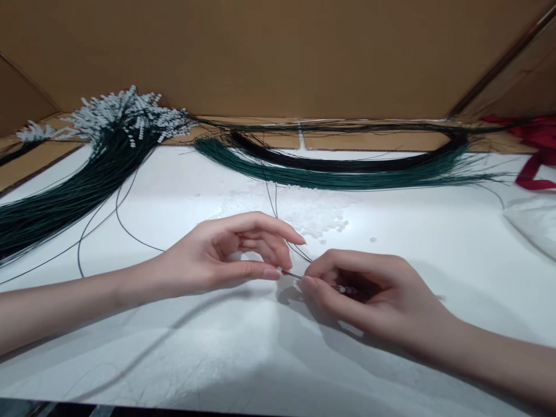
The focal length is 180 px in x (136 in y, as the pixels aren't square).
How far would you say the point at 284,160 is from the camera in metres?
0.32

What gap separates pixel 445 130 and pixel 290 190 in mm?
399

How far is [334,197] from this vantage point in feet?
0.85

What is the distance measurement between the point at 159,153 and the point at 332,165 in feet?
1.02

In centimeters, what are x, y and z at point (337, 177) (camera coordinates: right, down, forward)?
(8.8, -6.2, 28.5)

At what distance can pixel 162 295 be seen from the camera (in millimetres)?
124

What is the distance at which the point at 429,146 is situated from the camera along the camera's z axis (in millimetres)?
375

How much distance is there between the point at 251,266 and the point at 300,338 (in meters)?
0.09

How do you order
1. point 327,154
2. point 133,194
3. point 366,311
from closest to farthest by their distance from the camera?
point 366,311
point 133,194
point 327,154

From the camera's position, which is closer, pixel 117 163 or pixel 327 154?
pixel 117 163

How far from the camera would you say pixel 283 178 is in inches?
10.97

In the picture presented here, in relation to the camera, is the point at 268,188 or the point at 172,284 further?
the point at 268,188

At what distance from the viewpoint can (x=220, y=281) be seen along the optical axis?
125 millimetres

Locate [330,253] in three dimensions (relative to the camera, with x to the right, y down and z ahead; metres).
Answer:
(0.040, 0.046, 0.140)

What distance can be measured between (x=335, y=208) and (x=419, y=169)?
175mm

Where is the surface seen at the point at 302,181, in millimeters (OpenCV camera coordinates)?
(36, -55, 277)

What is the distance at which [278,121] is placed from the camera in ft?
1.40

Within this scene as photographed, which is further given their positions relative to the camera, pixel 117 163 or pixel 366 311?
pixel 117 163

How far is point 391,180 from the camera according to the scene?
289 millimetres

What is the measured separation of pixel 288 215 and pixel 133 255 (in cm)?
18.1

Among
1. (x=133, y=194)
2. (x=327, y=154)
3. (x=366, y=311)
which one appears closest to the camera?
(x=366, y=311)

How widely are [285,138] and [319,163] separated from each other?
0.11m

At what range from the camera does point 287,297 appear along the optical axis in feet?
0.54
